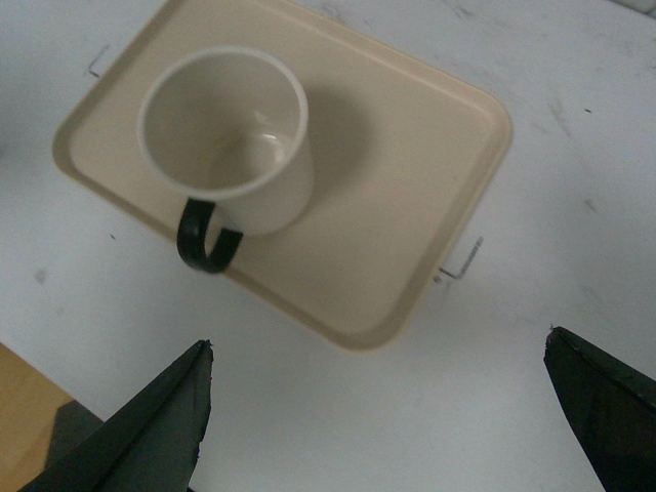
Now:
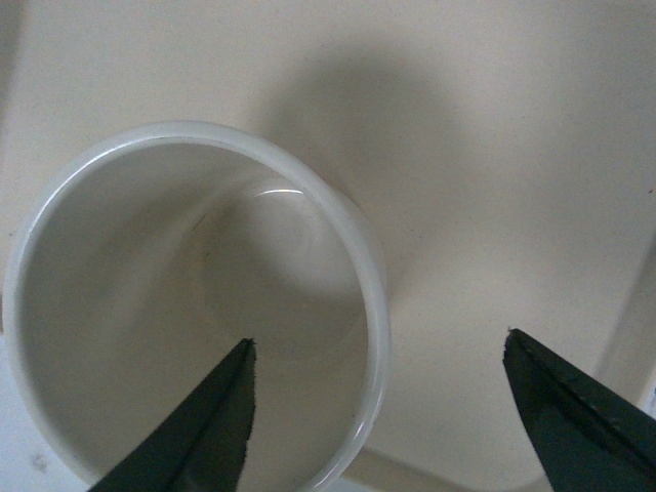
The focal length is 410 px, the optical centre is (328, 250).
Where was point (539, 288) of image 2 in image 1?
[392, 218]
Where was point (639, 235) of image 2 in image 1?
[443, 202]
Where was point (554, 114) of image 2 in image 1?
[412, 140]
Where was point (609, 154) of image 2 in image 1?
[434, 163]
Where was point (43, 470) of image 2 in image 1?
[47, 282]
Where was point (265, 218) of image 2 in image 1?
[258, 153]
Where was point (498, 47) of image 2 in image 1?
[392, 107]
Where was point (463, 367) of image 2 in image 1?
[345, 253]
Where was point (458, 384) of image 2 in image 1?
[340, 262]
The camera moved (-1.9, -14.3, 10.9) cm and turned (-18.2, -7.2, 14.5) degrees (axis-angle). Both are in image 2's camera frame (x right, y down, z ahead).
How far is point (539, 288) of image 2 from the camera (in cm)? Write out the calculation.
Same point in image 1: (392, 218)
Lens distortion: small
Corrected for the turn = (392, 218) rotated by (18.2, 7.2, -14.5) degrees = (425, 53)
Disparity in y = 53 - 288 = -235 px
Pixels from centre = 53 - 250 = -197 px
Depth = (focal length · move down - pixels from centre · move ahead) / disparity = (410 · (-14.3) - (-197) · 10.9) / (-235) = (-5863 - (-2147.3)) / (-235) = -3715.7 / (-235) = 15.8 cm
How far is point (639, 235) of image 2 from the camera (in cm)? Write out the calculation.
Same point in image 1: (443, 202)
Lens distortion: small
Corrected for the turn = (443, 202) rotated by (18.2, 7.2, -14.5) degrees = (480, 15)
Disparity in y = 15 - 235 = -220 px
Pixels from centre = 15 - 250 = -235 px
Depth = (focal length · move down - pixels from centre · move ahead) / disparity = (410 · (-14.3) - (-235) · 10.9) / (-220) = (-5863 - (-2561.5)) / (-220) = -3301.5 / (-220) = 15.0 cm
